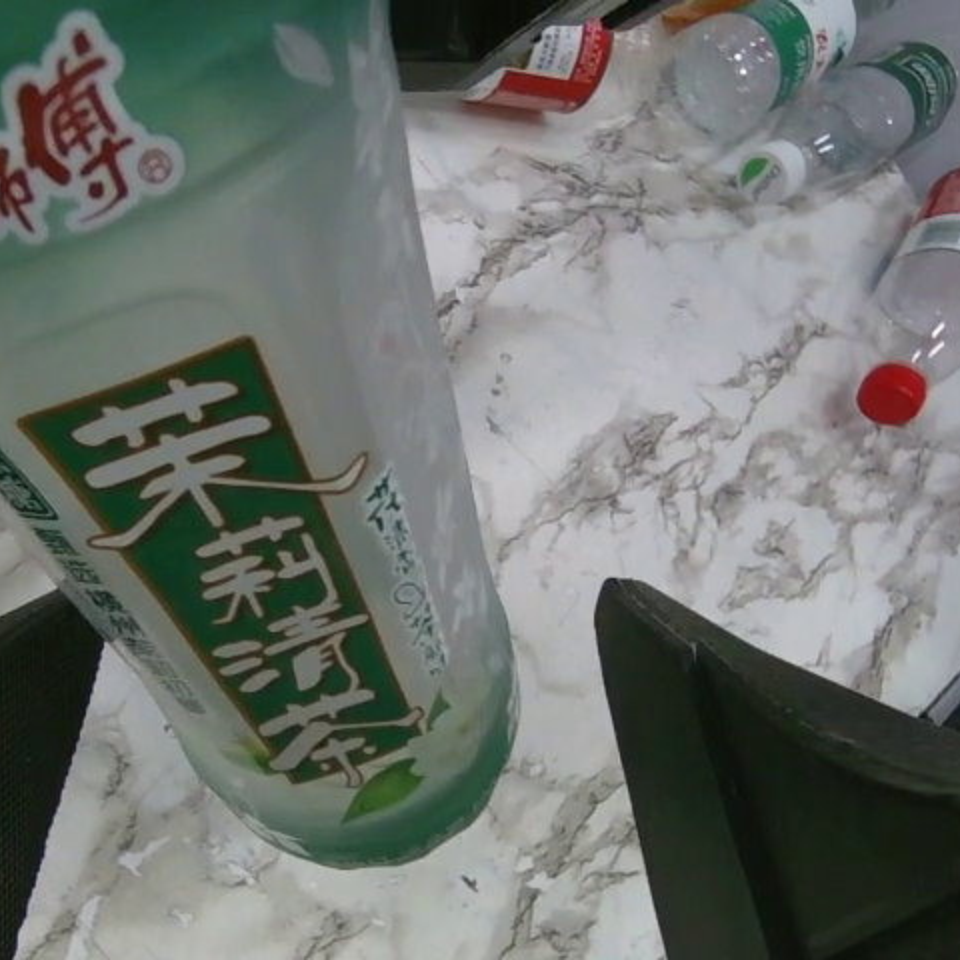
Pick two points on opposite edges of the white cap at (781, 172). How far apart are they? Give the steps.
Real size ≈ 3.6 cm
Endpoints: (737, 172), (807, 172)
Size in pixels = 807 − 737 = 70 px
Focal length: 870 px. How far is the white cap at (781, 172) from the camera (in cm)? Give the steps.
Distance from the camera = focal length × real size / size in pixels = 870 × 3.6 / 70 = 44.7 cm
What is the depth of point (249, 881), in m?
0.312
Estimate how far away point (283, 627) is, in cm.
10.6
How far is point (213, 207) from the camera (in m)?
0.066
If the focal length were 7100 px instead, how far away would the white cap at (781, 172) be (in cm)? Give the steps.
Distance from the camera = focal length × real size / size in pixels = 7100 × 3.6 / 70 = 365.1 cm
